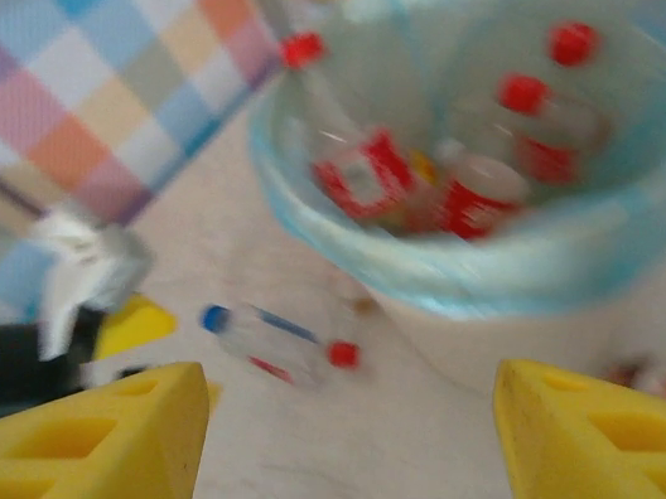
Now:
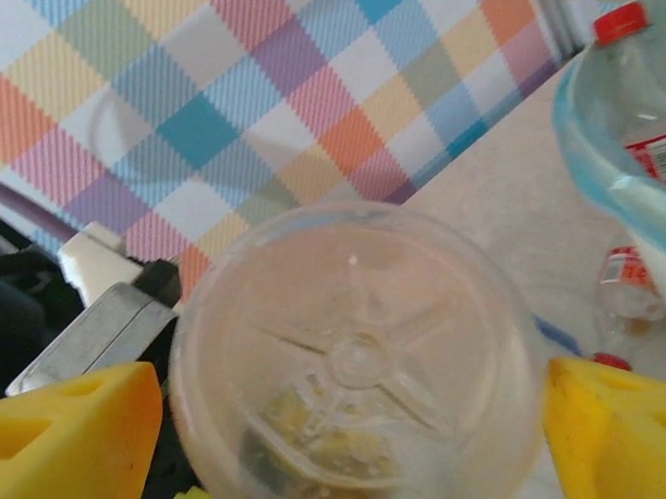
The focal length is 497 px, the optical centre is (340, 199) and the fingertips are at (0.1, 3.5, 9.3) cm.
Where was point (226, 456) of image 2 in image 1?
out of view
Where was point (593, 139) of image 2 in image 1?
[285, 172]
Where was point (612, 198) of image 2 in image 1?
[301, 229]
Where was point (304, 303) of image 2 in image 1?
out of view
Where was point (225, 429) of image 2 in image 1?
out of view
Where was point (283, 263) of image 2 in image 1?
out of view
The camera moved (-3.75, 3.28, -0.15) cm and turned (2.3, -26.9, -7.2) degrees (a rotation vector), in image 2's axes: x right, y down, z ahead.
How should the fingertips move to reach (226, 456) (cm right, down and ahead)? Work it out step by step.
Same point in image 1: out of view, so can't triangulate
Estimated depth ≈ 8.3 cm
Right of the camera = (x - centre x) * depth / focal length = (226 - 340) * 8.3 / 497 = -1.9 cm
Down from the camera = (y - centre y) * depth / focal length = (456 - 199) * 8.3 / 497 = 4.3 cm
Offset = (right, down, depth) - fingertips = (-1.9, 4.3, 8.3) - (0.1, 3.5, 9.3) = (-2.0, 0.8, -1.0) cm
Between the fingers? maybe
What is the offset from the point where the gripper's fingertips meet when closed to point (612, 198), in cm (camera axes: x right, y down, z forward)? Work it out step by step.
Same point in image 1: (301, 229)
Lens distortion: small
With the camera's turn undone = (301, 229) rotated by (-2.3, 26.9, 7.2) degrees = (539, 263)
Parallax in x = 539 - 612 = -73 px
Pixels from centre = 539 - 340 = 199 px
Depth = (focal length * move right - pixels from centre * move ahead) / parallax = (497 * (-3.75) - 199 * (-0.15)) / (-73) = (-1863.75 - (-29.85)) / (-73) = -1833.9 / (-73) = 25.1 cm
Right of the camera = (x - centre x) * depth / focal length = (612 - 340) * 25.1 / 497 = 13.7 cm
Down from the camera = (y - centre y) * depth / focal length = (198 - 199) * 25.1 / 497 = -0.1 cm
Offset = (right, down, depth) - fingertips = (13.7, -0.1, 25.1) - (0.1, 3.5, 9.3) = (13.6, -3.6, 15.8) cm
Between the fingers? no
